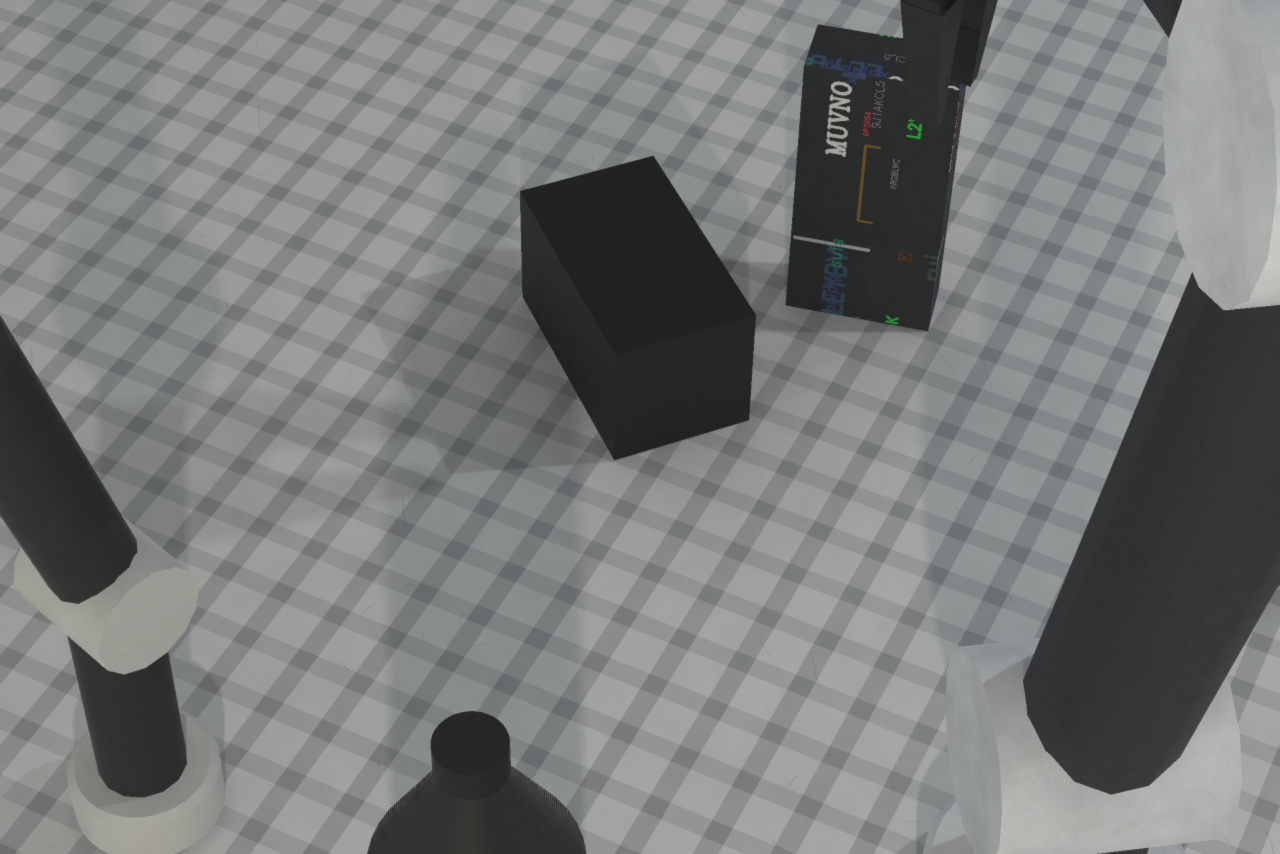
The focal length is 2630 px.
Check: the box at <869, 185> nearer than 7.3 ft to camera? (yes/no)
Yes

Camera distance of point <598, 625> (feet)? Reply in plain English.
Its depth is about 5 ft.

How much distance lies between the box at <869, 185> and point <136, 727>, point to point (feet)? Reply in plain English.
Approximately 2 ft.

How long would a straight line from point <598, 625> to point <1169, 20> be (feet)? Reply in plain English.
My estimate is 2 ft.

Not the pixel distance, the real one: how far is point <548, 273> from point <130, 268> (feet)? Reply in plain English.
Straight line: 1 ft.

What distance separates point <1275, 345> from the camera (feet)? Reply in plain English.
Somewhere near 3 ft.

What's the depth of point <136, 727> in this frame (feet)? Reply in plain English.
I'd estimate 4 ft.

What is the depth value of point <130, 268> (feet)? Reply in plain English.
It's about 5 ft away.

